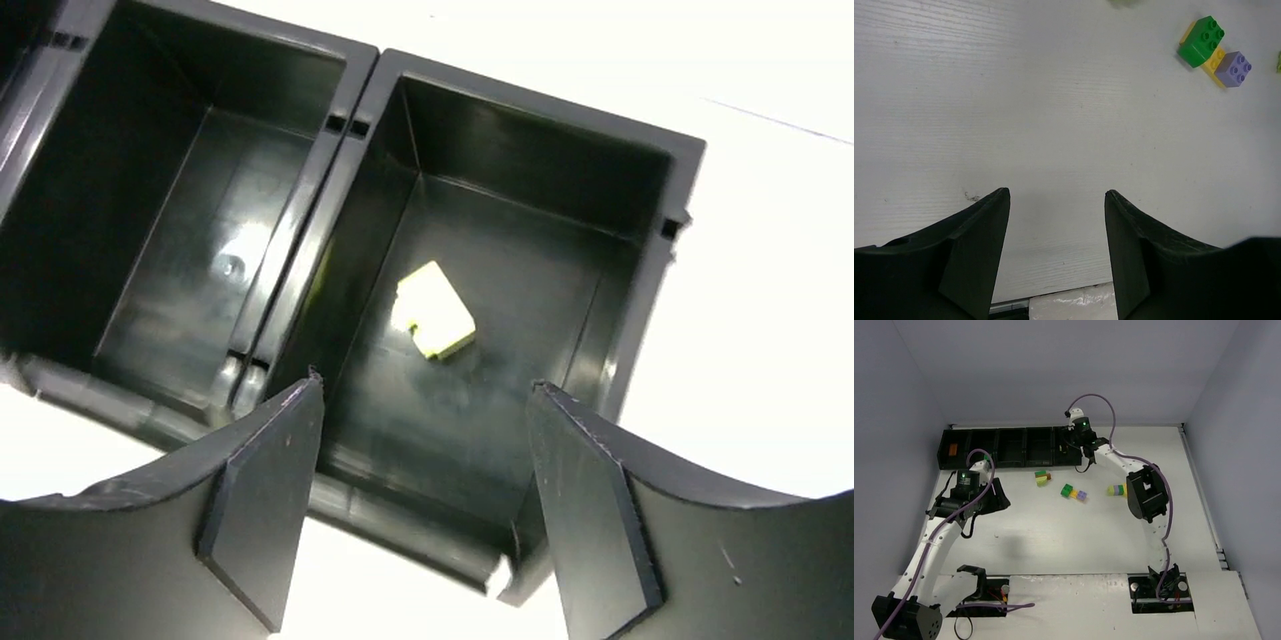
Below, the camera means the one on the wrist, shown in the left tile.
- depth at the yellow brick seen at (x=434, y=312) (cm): 21.5
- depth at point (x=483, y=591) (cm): 19.7
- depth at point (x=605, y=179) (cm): 20.4
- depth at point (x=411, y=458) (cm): 23.9
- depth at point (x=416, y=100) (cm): 19.9
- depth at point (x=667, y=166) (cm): 17.8
